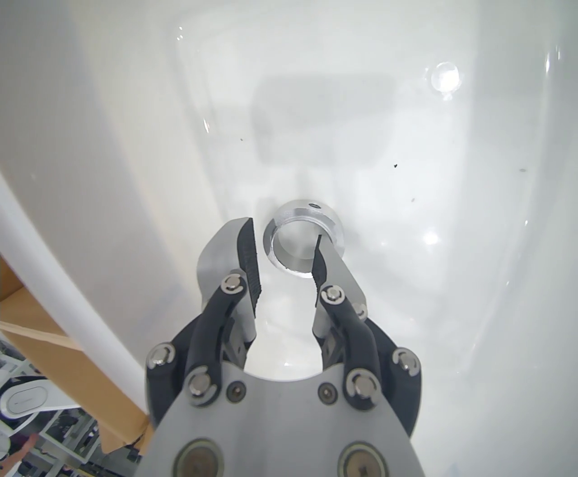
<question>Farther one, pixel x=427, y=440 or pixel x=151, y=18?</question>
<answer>pixel x=427, y=440</answer>
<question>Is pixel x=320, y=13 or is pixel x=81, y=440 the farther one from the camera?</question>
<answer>pixel x=81, y=440</answer>
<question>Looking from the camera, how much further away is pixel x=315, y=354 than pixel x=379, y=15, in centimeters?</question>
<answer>12.0 centimeters</answer>
